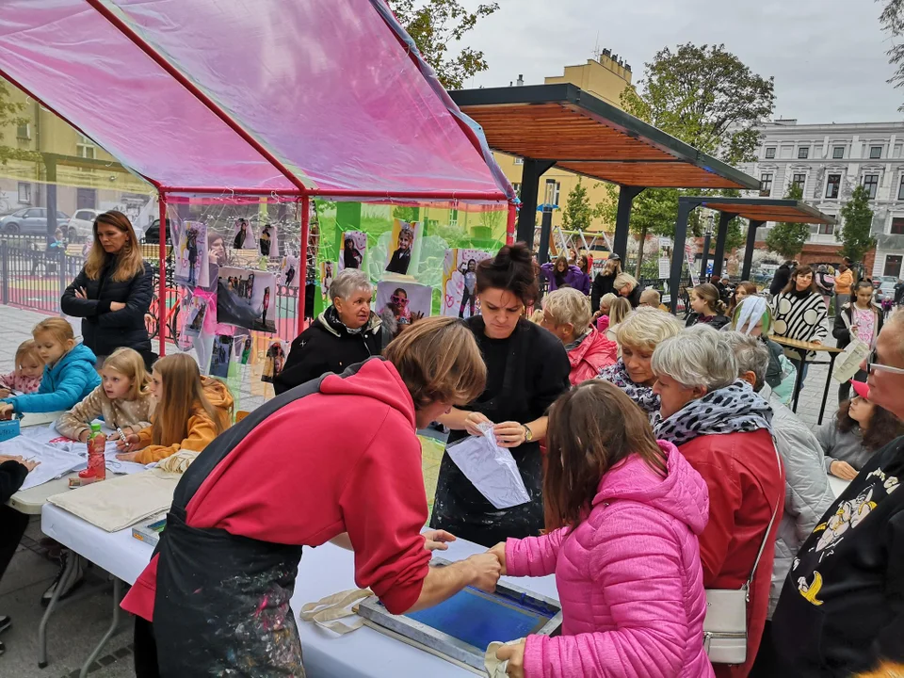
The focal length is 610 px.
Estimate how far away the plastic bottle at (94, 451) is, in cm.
276.4
